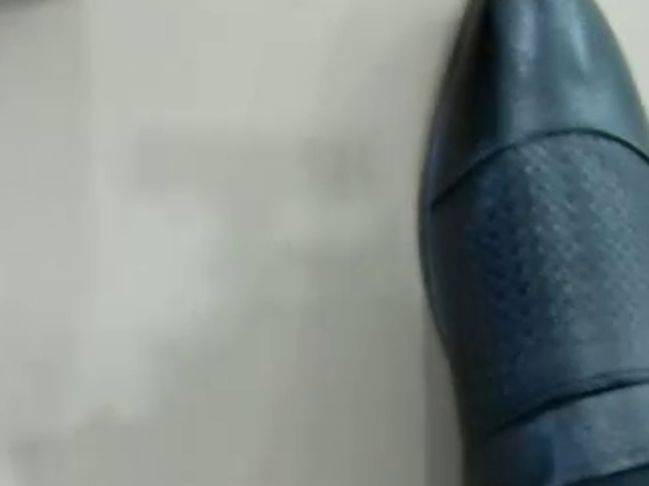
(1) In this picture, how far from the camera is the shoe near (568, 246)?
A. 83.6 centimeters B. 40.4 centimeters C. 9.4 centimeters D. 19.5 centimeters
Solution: D
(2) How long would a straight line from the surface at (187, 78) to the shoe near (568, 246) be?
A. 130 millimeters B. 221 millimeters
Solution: A
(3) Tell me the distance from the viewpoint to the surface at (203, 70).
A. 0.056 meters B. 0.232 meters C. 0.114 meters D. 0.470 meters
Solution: B
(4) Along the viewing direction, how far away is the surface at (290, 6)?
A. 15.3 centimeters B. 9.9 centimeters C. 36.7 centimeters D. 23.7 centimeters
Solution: D
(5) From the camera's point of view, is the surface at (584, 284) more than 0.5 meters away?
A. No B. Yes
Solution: A
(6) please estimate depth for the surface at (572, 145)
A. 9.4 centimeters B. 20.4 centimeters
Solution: B
